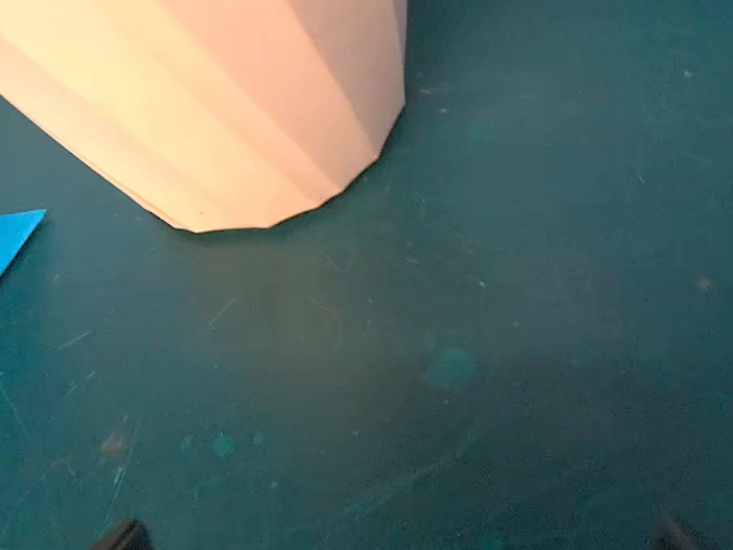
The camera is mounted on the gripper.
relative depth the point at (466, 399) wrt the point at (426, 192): -5.5 centimeters
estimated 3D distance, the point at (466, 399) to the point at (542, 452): 3.1 centimeters
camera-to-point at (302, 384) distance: 20.8 centimeters
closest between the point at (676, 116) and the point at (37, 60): the point at (37, 60)
